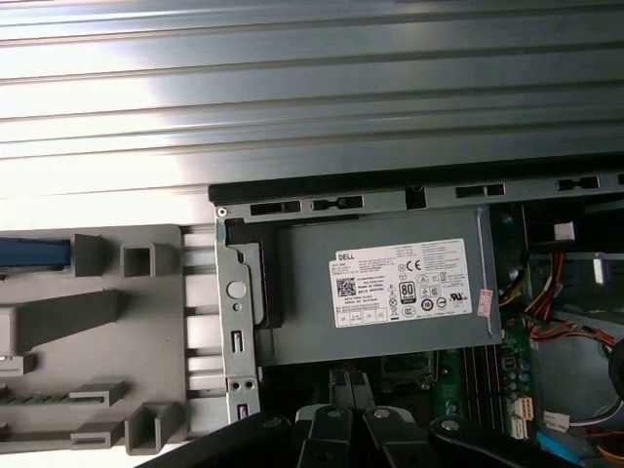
I need to know which of the blue strip at (34, 253) and the grey fixture at (98, 341) is farther from the camera. Tell me briefly.
Answer: Looks like the grey fixture.
In this picture, how far from the camera is the spot at pixel (126, 403)? No need to be exact. Answer in a sentence.
Answer: The camera is 0.36 m from the spot at pixel (126, 403).
Distance of the spot at pixel (583, 26) from the lens? No need to be exact. Answer in a sentence.
Answer: The depth is 0.39 m.
